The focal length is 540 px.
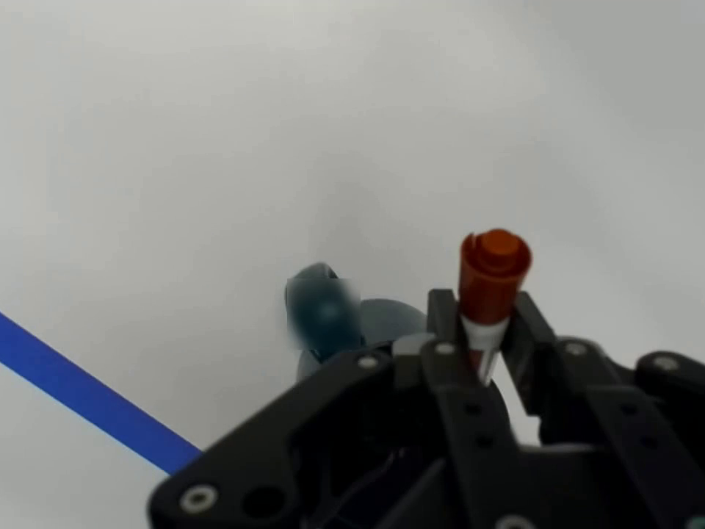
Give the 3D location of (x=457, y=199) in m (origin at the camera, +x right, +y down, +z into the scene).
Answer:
(0.060, -0.038, 0.308)

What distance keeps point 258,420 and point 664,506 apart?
2.64 inches

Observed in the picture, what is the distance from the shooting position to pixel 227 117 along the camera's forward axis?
29.0cm

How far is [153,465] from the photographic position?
32.8 centimetres

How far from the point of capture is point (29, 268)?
0.983 ft

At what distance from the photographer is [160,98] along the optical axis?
0.939ft

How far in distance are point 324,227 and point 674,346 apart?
0.236 meters

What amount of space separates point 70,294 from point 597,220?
0.304 m

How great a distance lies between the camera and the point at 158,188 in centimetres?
29.6

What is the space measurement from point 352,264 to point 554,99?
148mm

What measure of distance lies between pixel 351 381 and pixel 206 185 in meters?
0.212

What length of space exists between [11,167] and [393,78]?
0.205 metres

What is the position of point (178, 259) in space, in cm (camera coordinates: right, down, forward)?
(-9.6, -0.3, 30.4)

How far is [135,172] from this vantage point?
0.961 ft

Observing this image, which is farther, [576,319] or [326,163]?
[576,319]

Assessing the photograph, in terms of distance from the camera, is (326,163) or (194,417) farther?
(194,417)

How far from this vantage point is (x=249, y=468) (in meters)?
0.089

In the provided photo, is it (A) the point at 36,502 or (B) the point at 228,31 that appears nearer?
(B) the point at 228,31

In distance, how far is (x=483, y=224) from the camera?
1.025ft

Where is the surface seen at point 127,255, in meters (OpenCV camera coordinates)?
(-0.123, -0.005, 0.302)

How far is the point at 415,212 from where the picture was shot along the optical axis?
0.308 m
